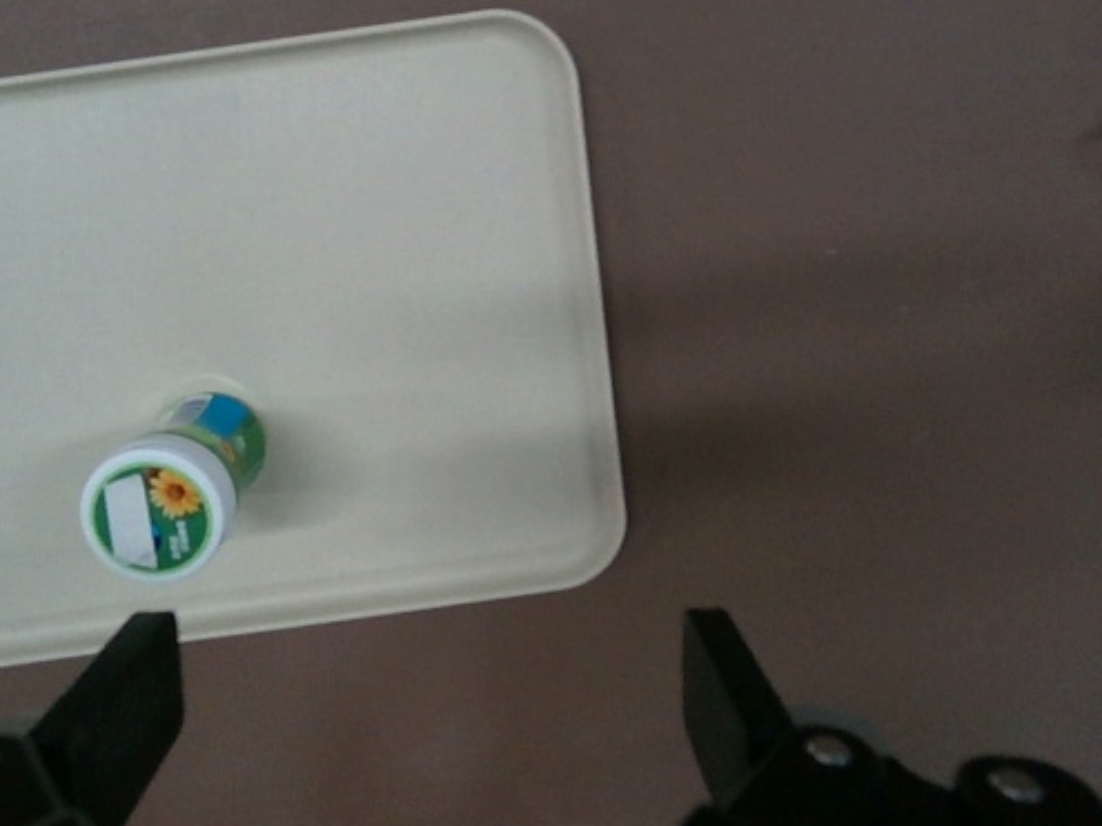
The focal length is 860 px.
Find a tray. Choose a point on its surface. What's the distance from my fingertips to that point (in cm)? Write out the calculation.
Where the fingertips would meet: at (435, 614), depth ~ 15.5 cm
Tray: at (332, 230), depth ~ 38.2 cm
Ahead = object depth - fingertip depth = 38.2 - 15.5 = 22.7 cm
Right of the fingertips ~ -6.0 cm
Down from the fingertips ~ -9.3 cm
Straight-line distance = sqrt(ahead**2 + right**2 + down**2) = sqrt(22.7**2 + (-6.0)**2 + (-9.3)**2) = 25.3 cm
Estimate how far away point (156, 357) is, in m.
0.391
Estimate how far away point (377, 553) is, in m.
0.414
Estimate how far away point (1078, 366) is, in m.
0.413
